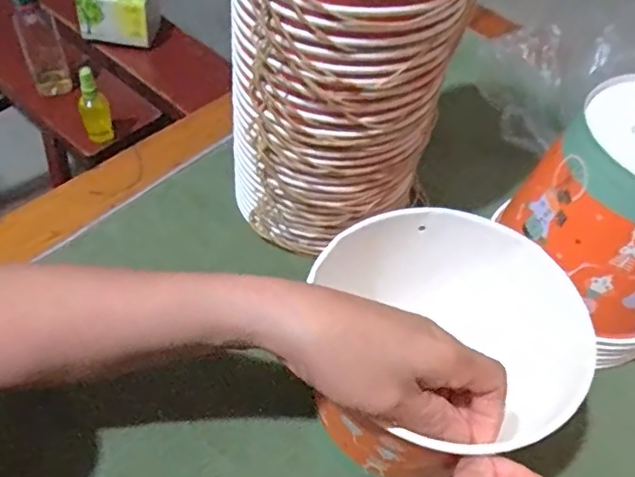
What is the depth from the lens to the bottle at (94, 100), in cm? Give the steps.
Edge pixels: (80, 67), (107, 144)
Physical span parallel to the image plane: about 12.8 cm
Apparent span = sqrt((107 - 80)^2 + (144 - 67)^2) = 82 px
Focal length: about 550 px
Distance = focal length * physical span / apparent span = 550 * 12.8 / 82 = 85.9 cm
